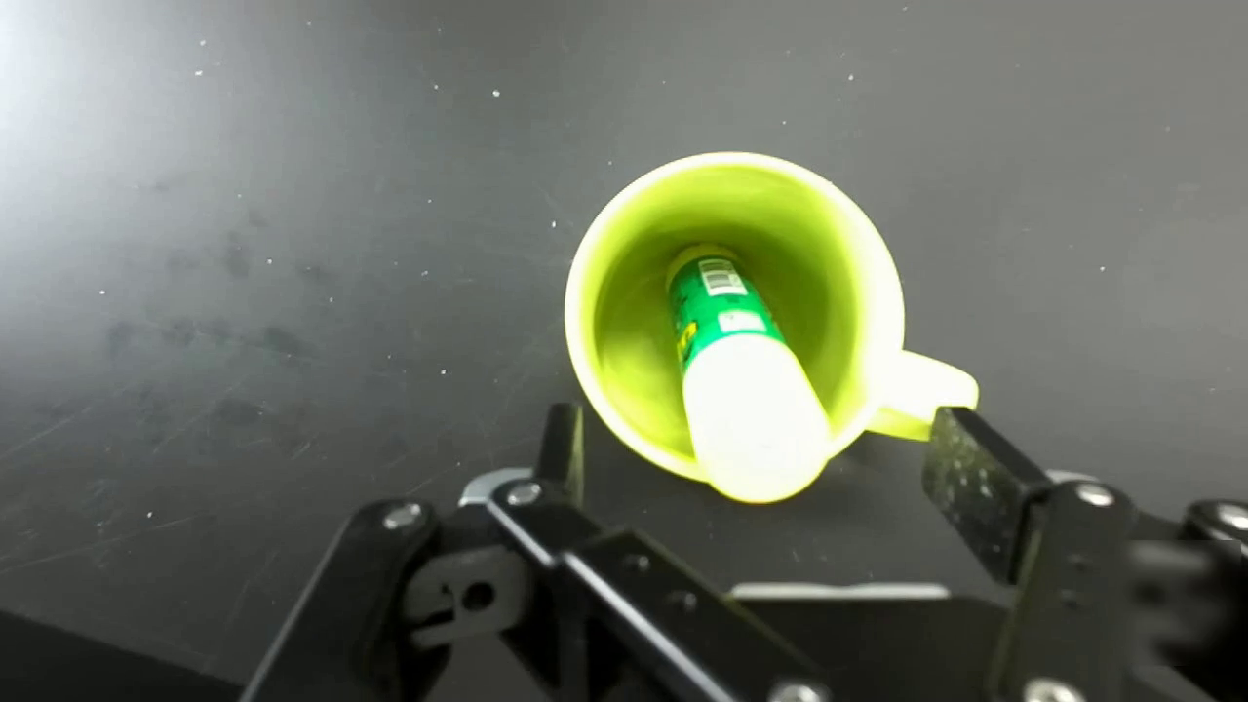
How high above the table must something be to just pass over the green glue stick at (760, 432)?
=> Its top is 11.3 centimetres up.
